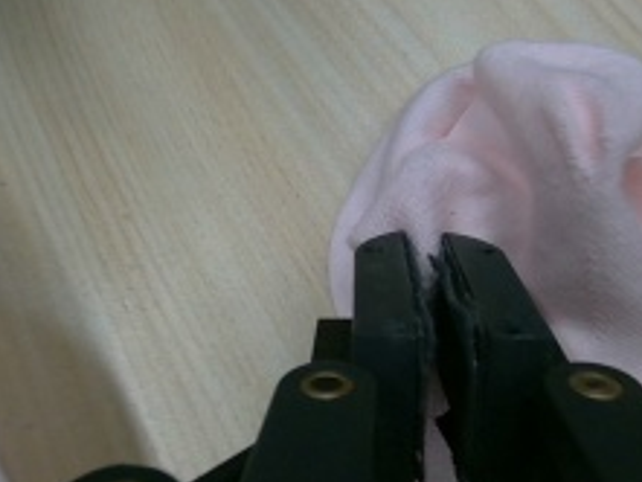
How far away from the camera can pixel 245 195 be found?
0.132 meters

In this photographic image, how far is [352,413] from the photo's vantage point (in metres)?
0.063

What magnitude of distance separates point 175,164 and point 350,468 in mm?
94

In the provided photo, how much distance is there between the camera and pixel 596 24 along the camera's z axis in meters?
0.140

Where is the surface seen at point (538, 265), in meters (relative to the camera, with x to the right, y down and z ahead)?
(0.031, 0.004, 0.088)

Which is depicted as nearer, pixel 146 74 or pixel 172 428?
pixel 172 428

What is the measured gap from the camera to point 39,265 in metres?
0.131

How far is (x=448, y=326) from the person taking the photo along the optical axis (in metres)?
0.082

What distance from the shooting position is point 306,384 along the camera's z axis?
0.224ft

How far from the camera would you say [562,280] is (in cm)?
8.6

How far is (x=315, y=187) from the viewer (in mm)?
131

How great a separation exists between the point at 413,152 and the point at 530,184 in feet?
0.067

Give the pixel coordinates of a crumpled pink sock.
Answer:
[626,216]

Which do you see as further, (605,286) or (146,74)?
(146,74)

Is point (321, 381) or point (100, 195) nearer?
point (321, 381)

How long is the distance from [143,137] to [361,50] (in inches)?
2.04

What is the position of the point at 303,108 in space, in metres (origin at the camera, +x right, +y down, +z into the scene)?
(-0.004, -0.029, 0.138)

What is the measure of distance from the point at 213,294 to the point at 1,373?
0.138 feet
